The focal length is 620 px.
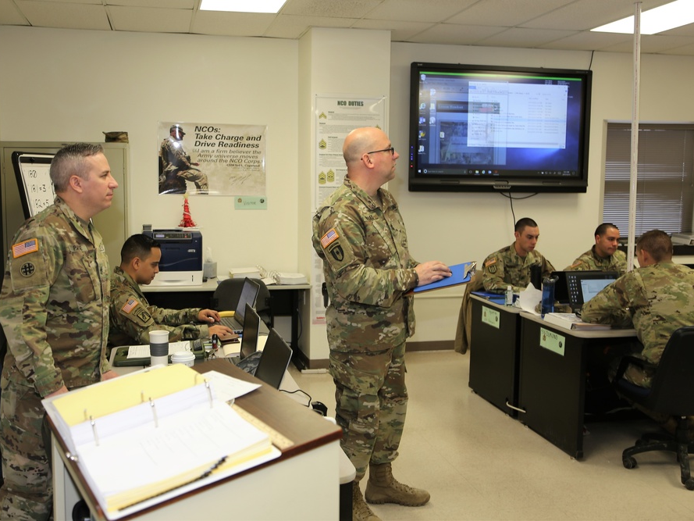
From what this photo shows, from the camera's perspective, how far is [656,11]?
4.81 m

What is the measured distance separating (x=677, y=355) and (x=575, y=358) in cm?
53

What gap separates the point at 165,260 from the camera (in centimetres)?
491

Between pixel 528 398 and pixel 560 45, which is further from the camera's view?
pixel 560 45

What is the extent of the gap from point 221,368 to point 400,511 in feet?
4.91

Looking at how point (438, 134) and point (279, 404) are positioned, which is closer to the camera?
point (279, 404)

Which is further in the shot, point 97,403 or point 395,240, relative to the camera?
point 395,240

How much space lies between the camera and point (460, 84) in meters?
5.67

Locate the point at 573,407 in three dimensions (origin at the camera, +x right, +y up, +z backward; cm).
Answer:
(129, -84, -358)

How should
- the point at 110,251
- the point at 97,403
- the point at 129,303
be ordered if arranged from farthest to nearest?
1. the point at 110,251
2. the point at 129,303
3. the point at 97,403

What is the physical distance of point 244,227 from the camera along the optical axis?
555cm

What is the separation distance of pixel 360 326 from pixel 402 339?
224 mm

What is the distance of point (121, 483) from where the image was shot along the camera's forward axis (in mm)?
1147

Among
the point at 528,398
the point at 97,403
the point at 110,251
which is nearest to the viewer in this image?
the point at 97,403

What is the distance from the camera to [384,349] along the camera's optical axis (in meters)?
2.71

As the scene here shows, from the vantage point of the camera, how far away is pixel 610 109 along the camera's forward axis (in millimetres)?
6124

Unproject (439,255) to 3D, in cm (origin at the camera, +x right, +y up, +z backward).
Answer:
(88, 5, -594)

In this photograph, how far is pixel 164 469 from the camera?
1187 millimetres

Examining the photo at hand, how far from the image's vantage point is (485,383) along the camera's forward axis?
461 cm

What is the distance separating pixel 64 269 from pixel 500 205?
4682 mm

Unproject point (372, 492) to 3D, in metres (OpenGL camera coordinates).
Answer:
(0.12, -1.12, -3.01)

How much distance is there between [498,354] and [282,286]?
1.84 m

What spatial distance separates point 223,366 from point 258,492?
693mm
